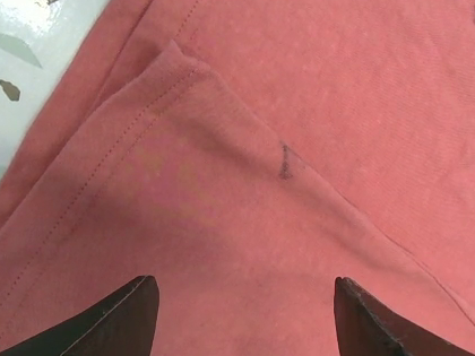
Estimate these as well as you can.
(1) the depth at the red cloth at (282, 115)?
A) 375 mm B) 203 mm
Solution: B) 203 mm
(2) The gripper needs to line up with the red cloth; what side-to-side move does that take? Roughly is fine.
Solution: 15 mm to the right
